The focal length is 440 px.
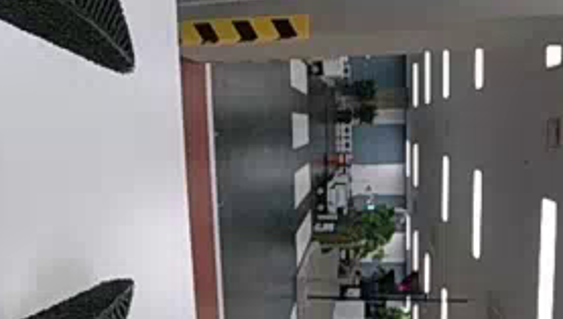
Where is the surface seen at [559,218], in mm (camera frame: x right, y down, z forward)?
(2350, 496, 3554)

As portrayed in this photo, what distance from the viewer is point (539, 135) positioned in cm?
397.3

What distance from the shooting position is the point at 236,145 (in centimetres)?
382.5

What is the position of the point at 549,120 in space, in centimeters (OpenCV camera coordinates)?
(235.2, -34.0, 372.6)

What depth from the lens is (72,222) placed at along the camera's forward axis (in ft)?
1.20

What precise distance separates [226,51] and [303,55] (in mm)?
472

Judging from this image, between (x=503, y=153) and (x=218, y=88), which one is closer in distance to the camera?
(x=218, y=88)

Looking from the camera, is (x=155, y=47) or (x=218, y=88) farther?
(x=218, y=88)

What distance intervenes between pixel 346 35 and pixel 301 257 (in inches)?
218.54

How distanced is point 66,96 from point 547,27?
2.27 metres

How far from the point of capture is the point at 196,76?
2.89 metres

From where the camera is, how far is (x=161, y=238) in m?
0.52

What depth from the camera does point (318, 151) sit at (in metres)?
10.01

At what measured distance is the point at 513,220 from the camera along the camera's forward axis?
4.70 meters

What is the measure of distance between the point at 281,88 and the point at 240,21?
3804 mm

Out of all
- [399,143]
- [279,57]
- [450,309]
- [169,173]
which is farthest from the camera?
[399,143]

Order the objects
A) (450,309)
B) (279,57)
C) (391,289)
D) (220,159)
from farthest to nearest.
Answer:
(450,309), (391,289), (220,159), (279,57)

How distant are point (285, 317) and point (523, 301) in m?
2.86

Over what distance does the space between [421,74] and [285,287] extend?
23.726 ft

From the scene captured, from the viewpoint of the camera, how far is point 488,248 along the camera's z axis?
5.62 metres

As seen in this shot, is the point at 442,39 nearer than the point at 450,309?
Yes

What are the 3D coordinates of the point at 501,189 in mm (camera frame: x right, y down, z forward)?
(2642, 366, 5133)

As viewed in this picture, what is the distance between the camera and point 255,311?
421.5 centimetres
